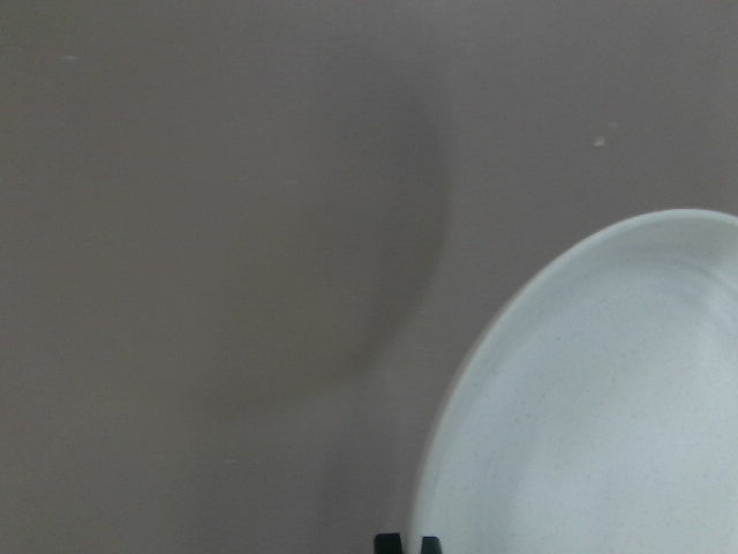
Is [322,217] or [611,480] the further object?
[322,217]

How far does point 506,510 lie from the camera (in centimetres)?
17.6

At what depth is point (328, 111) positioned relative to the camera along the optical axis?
0.863 feet

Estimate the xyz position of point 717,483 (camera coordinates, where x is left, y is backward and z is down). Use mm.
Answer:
(-130, -198, 75)

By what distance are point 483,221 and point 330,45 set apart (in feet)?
0.428

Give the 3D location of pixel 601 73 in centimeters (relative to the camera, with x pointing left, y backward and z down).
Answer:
(-14.7, -33.9, -13.1)

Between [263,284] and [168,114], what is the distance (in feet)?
0.286

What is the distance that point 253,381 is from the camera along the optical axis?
269 millimetres

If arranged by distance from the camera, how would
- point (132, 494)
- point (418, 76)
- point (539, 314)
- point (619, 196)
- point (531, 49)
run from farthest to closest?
point (619, 196)
point (531, 49)
point (418, 76)
point (132, 494)
point (539, 314)

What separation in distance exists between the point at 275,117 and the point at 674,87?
0.289 metres

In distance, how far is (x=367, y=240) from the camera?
11.22 inches

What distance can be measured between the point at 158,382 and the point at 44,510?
0.072 meters

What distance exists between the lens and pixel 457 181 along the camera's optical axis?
0.304m

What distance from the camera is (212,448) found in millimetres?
265

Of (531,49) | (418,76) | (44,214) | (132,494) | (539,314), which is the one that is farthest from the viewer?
(531,49)

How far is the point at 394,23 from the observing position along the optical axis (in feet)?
0.890

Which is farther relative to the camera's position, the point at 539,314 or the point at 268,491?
the point at 268,491

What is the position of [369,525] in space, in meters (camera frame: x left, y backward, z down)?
(0.000, -0.317, 0.145)

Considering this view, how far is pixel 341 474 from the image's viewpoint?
0.302 meters

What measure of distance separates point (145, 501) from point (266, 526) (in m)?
0.066

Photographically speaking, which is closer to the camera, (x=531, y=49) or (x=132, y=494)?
(x=132, y=494)

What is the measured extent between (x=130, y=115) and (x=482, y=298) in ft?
0.698

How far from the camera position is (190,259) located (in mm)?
245
